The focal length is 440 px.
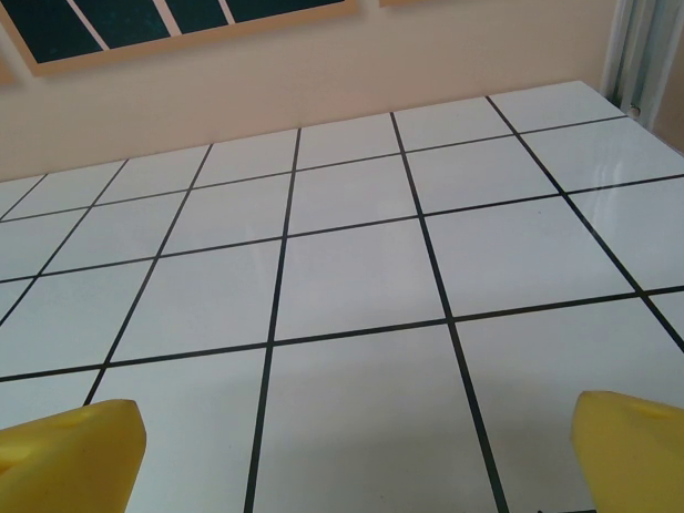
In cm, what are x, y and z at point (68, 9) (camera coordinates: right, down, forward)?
(-25.4, -22.9, 40.4)

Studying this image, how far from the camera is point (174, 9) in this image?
406 mm

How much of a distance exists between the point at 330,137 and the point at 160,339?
0.267m

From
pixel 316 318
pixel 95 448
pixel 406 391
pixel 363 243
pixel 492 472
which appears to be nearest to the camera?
pixel 95 448

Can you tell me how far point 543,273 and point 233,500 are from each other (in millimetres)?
199

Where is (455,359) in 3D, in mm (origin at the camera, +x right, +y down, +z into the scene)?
(56, 51, 217)

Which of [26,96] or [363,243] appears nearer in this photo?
[363,243]

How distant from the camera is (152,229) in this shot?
1.199 feet

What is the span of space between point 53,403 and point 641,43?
1.806ft

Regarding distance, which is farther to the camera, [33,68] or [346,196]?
[33,68]

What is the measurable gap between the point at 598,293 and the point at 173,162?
412 mm

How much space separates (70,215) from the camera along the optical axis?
413 millimetres

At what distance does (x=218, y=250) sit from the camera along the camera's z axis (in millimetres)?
325

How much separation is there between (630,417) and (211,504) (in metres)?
0.169

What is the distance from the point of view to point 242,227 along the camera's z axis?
343 mm

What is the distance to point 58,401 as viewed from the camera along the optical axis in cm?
24.0

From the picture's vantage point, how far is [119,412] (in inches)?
3.40

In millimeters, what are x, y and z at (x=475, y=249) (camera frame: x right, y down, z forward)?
(84, -4, 276)

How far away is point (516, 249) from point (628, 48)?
0.988 ft

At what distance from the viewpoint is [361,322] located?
246 mm

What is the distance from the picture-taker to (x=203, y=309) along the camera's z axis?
0.278 meters

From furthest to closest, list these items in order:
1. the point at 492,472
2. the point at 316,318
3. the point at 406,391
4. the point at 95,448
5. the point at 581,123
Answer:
the point at 581,123 → the point at 316,318 → the point at 406,391 → the point at 492,472 → the point at 95,448

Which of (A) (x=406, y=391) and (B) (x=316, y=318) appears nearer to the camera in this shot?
(A) (x=406, y=391)
